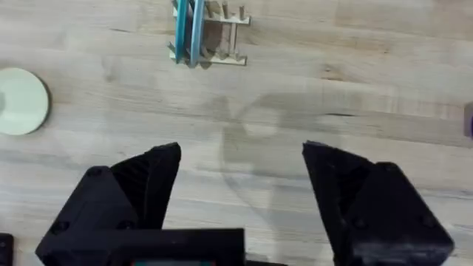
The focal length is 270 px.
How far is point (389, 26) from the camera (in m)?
0.463
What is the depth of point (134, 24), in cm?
46.3
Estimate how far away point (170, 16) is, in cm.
46.3
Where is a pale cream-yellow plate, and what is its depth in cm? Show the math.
Location: (24, 93)
Edges: (24, 70), (24, 134)
Size in pixels = 134 − 70 = 64 px
True size ≈ 11.1 cm
Distance from the camera = focal length × true size / size in pixels = 270 × 11.1 / 64 = 46.8 cm
